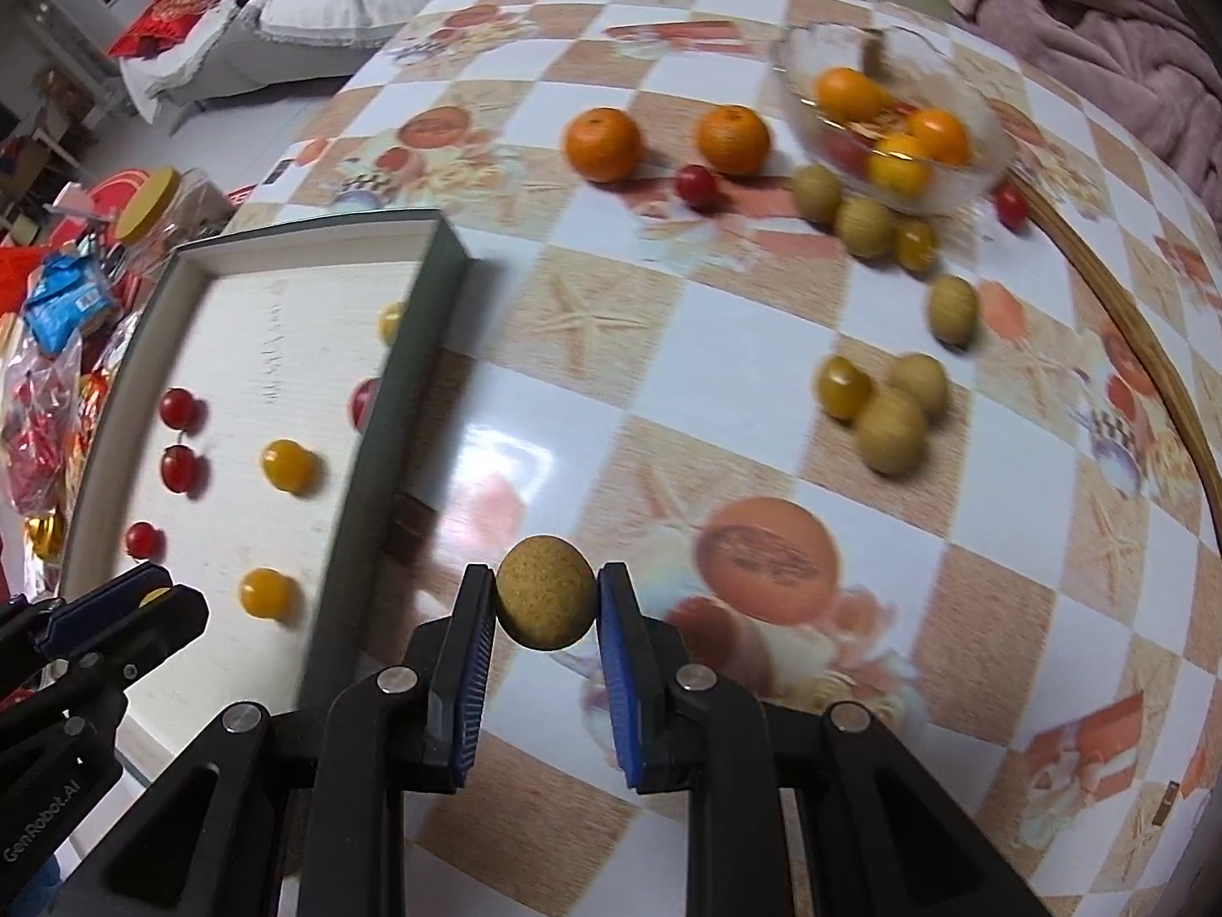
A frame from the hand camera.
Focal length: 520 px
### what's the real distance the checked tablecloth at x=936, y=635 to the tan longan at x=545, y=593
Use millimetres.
145

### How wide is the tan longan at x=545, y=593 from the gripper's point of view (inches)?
0.9

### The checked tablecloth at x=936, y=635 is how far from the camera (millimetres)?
135

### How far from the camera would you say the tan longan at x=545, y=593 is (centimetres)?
10.8

